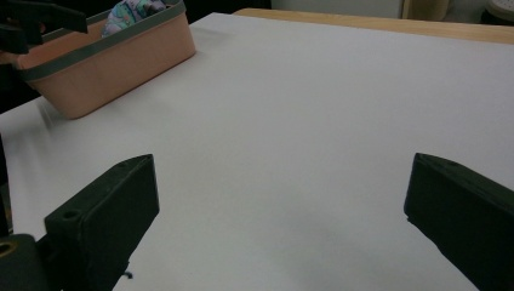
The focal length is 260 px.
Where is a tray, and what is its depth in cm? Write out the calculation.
Location: (109, 60)
Edge pixels: (34, 88), (188, 25)
Span in the image = sqrt((188 - 34)^2 + (88 - 25)^2) = 166 px
Real span: about 24.0 cm
Depth = focal length * real span / span in the image = 260 * 24.0 / 166 = 37.6 cm
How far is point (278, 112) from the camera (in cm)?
29.3
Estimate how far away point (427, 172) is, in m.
0.076
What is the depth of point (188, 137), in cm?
29.6
